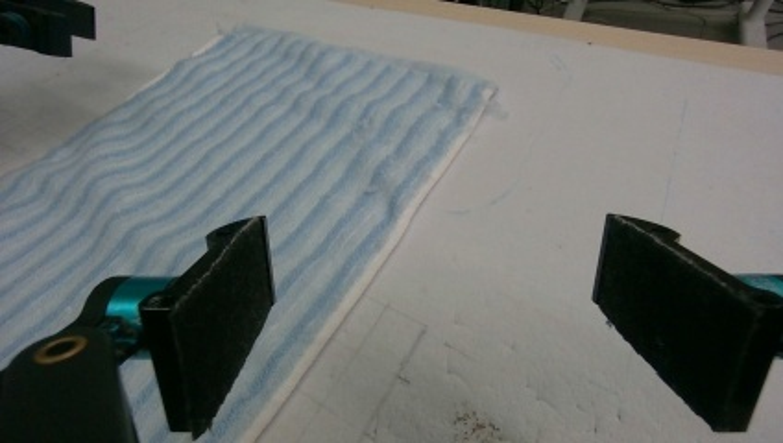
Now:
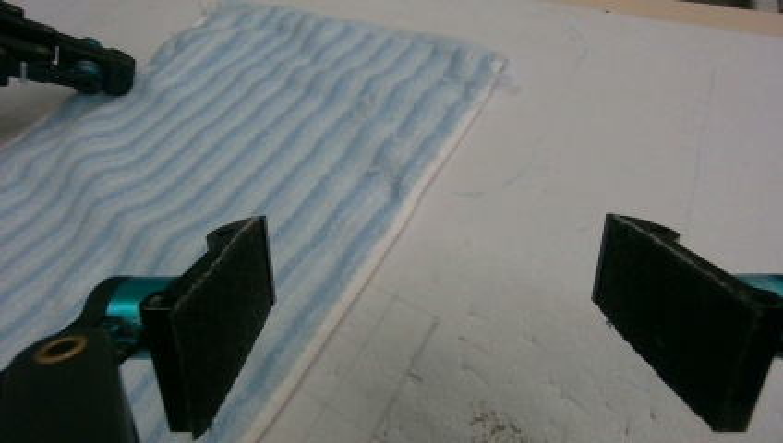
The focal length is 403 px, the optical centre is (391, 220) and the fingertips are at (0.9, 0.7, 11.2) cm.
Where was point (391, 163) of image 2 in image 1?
[387, 183]
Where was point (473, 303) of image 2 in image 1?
[459, 313]
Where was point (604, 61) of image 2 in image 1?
[586, 91]
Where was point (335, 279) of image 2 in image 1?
[333, 290]
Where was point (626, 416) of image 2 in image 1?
[596, 416]
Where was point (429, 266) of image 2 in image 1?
[419, 279]
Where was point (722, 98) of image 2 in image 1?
[694, 126]
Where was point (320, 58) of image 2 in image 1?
[323, 83]
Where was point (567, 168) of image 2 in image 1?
[549, 190]
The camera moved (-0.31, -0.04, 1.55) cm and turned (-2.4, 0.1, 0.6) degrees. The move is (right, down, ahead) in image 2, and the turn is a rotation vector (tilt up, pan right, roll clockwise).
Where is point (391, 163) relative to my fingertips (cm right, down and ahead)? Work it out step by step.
Same point in image 1: (387, 183)
Lens distortion: small
With the camera's turn undone = (387, 183) rotated by (2.4, -0.1, -0.6) degrees = (386, 166)
Disparity in x = 386 - 391 = -5 px, too small to triangulate
Depth by eye ~ 21.2 cm
Right of the camera = (x - centre x) * depth / focal length = (391 - 391) * 21.2 / 403 = 0.0 cm
Down from the camera = (y - centre y) * depth / focal length = (163 - 220) * 21.2 / 403 = -3.0 cm
From the fingertips = (right, down, depth) - fingertips = (0.0, -3.0, 21.2) - (0.9, 0.7, 11.2) = (-0.9, -3.7, 10.0) cm
Would closing now pinch that exact spot? no
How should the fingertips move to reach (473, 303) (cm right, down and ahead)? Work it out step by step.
Same point in image 1: (459, 313)
Lens distortion: small
With the camera's turn undone = (459, 313) rotated by (2.4, -0.1, -0.6) degrees = (459, 295)
Disparity in x = 459 - 473 = -14 px
Pixels from centre = 459 - 391 = 68 px
Depth = (focal length * move right - pixels from centre * move ahead) / disparity = (403 * (-0.31) - 68 * 1.55) / (-14) = (-124.93 - 105.4) / (-14) = -230.33 / (-14) = 16.5 cm
Right of the camera = (x - centre x) * depth / focal length = (473 - 391) * 16.5 / 403 = 3.4 cm
Down from the camera = (y - centre y) * depth / focal length = (303 - 220) * 16.5 / 403 = 3.4 cm
From the fingertips = (right, down, depth) - fingertips = (3.4, 3.4, 16.5) - (0.9, 0.7, 11.2) = (2.5, 2.7, 5.3) cm
Would closing now pinch that exact spot? no
